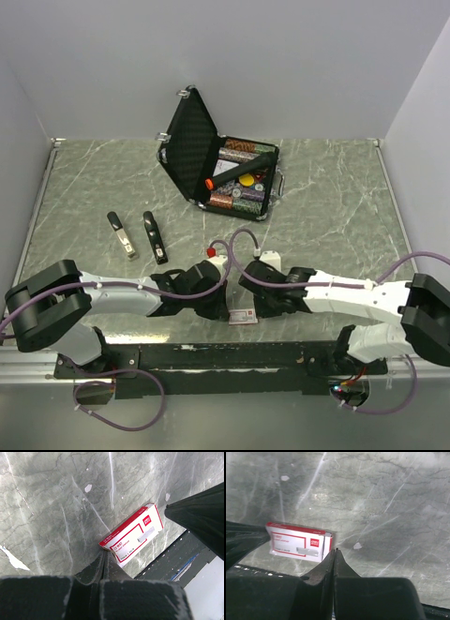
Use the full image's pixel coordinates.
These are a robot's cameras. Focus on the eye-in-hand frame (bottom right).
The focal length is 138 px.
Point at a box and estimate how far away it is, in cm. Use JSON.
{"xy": [297, 541], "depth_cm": 15.9}
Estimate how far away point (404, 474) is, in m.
0.121
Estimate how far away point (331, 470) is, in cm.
12.8
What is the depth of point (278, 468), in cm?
13.3
